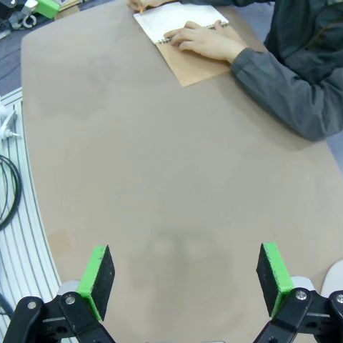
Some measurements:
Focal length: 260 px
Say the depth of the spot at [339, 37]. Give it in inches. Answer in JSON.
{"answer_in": 16.8}
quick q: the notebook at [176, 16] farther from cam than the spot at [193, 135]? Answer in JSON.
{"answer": true}
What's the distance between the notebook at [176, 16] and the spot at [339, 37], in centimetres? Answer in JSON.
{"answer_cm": 40.6}
